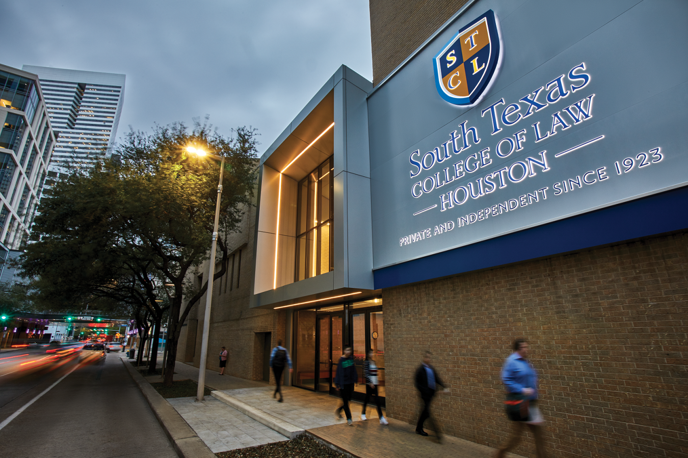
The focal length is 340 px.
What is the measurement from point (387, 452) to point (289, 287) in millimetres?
7205

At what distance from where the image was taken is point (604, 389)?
16.0 ft

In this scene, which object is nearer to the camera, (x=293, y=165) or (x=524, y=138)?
(x=524, y=138)

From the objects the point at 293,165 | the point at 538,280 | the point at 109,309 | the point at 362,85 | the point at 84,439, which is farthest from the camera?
the point at 109,309

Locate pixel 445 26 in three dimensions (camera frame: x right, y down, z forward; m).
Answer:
(2.63, -5.25, 8.71)

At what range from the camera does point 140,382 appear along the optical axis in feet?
49.9

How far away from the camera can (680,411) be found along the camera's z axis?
4.23 m

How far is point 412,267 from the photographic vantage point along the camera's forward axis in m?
8.04

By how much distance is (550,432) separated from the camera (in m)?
5.28

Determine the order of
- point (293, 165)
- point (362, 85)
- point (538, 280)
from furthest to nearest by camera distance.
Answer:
point (293, 165) > point (362, 85) > point (538, 280)

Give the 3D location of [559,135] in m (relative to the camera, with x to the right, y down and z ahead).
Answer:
(3.74, -1.62, 5.85)

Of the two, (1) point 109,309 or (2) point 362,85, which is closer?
(2) point 362,85

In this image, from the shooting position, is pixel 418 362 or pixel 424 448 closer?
pixel 424 448

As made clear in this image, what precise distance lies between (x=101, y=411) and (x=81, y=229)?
21.6 ft

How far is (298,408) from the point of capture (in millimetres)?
9523

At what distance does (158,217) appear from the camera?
40.7ft

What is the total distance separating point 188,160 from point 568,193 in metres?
14.4

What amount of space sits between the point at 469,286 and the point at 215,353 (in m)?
19.5

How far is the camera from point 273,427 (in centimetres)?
747

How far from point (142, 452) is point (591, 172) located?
9.14 meters

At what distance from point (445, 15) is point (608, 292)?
806cm

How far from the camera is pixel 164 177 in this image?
488 inches

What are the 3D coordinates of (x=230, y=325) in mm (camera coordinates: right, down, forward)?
(-6660, 5662, 19688)
